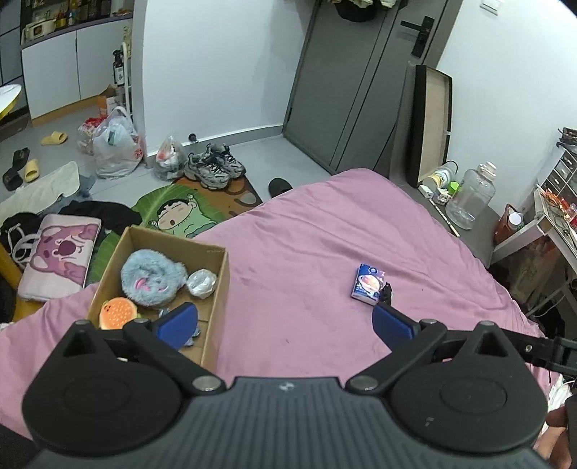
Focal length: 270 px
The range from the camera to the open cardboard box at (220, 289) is 32.4 centimetres.
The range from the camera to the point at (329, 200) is 58.9 centimetres.
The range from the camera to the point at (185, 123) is 119.6 centimetres.
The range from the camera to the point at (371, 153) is 126.0 centimetres.
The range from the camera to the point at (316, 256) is 48.8 centimetres.
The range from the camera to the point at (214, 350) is 31.2 centimetres.
